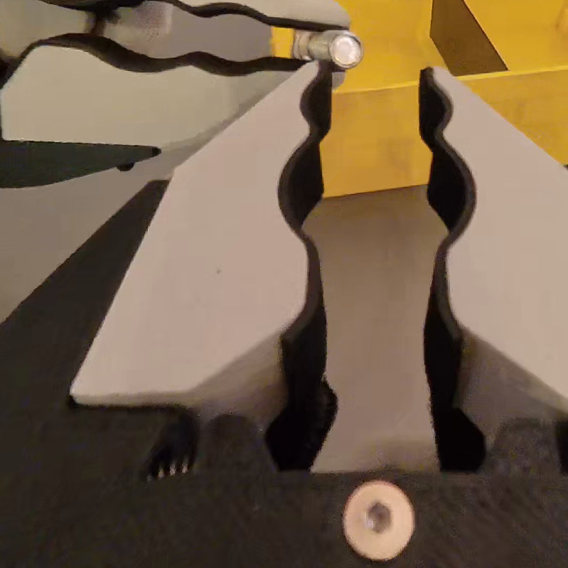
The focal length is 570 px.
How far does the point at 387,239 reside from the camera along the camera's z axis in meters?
0.37

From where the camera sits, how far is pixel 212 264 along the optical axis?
8.4 centimetres

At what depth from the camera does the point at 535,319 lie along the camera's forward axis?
0.236 ft

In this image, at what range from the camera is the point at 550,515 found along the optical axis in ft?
0.18

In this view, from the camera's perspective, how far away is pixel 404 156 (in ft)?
1.18

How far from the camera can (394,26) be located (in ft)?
1.57

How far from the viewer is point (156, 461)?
68 millimetres

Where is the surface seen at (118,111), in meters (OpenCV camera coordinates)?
(-0.044, -0.048, 0.157)

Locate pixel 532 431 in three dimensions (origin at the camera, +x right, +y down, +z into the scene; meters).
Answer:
(0.026, 0.014, 0.063)

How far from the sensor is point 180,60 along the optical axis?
152 millimetres

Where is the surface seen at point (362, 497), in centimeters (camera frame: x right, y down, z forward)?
(0.8, 1.8, 5.8)

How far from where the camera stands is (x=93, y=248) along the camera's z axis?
8.8cm
